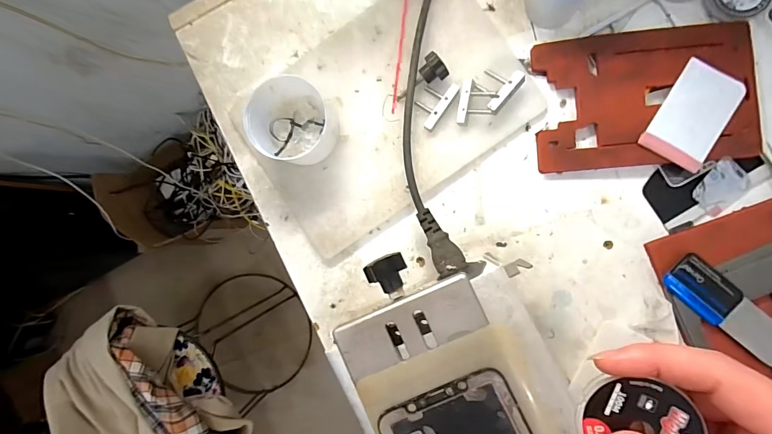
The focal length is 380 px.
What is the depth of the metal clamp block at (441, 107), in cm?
32.4
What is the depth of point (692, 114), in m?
0.299
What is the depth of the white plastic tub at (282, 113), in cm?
31.8
